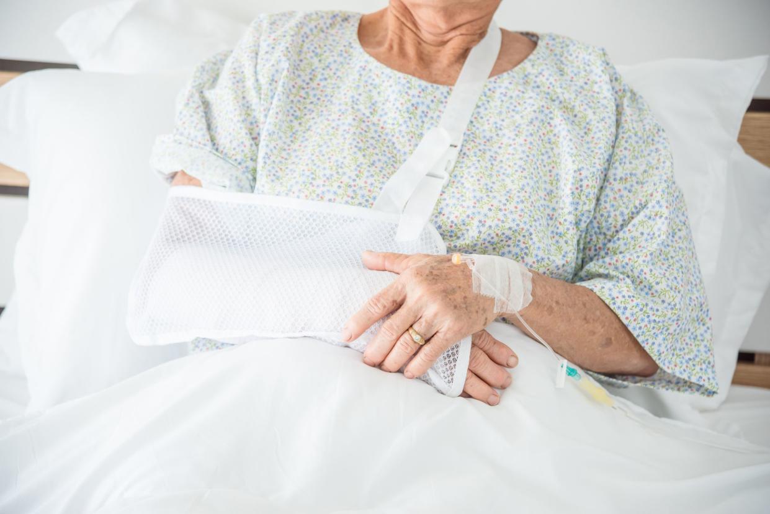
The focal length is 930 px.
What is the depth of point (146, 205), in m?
1.074
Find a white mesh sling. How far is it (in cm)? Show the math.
Location: (299, 250)
Opposite edges: (130, 330), (491, 72)
Span in pixels = √((491 − 130)² + (330 − 72)²) = 444 px
Real span ≈ 44.6 cm
Depth = focal length × real span ÷ span in pixels = 930 × 44.6 ÷ 444 = 93.4 cm
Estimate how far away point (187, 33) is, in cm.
125.5
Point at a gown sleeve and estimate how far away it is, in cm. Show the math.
Location: (649, 253)
Opposite edges: (605, 54), (677, 389)
Span in pixels = √((677 − 605)² + (389 − 54)²) = 343 px
Real span ≈ 36.6 cm
Depth = focal length × real span ÷ span in pixels = 930 × 36.6 ÷ 343 = 99.2 cm
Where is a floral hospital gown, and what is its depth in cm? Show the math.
Location: (502, 181)
Opposite edges: (198, 66), (692, 247)
Span in pixels = √((692 − 198)² + (247 − 66)²) = 526 px
Real span ≈ 57.0 cm
Depth = focal length × real span ÷ span in pixels = 930 × 57.0 ÷ 526 = 100.8 cm
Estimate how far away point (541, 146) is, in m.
1.017
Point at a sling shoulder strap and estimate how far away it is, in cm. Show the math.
Location: (438, 146)
Opposite edges: (396, 239), (498, 28)
Span in pixels = √((498 − 396)² + (239 − 28)²) = 234 px
Real span ≈ 24.9 cm
Depth = focal length × real span ÷ span in pixels = 930 × 24.9 ÷ 234 = 99.0 cm
